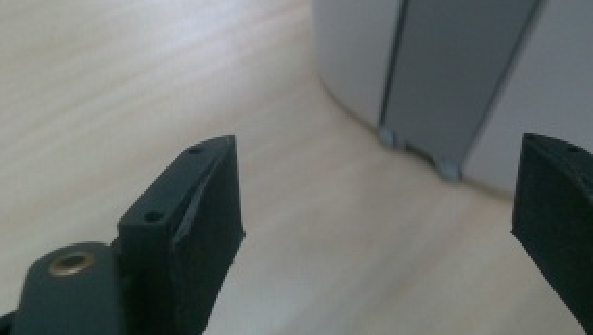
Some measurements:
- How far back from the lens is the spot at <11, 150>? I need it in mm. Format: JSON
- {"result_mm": 201}
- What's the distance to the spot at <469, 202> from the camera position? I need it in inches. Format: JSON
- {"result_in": 7.3}
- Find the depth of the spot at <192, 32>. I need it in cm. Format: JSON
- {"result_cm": 24.2}
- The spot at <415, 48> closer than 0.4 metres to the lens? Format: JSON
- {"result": true}
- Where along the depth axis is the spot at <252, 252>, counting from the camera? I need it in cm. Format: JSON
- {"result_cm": 17.5}
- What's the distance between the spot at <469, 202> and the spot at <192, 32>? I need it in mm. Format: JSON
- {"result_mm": 165}
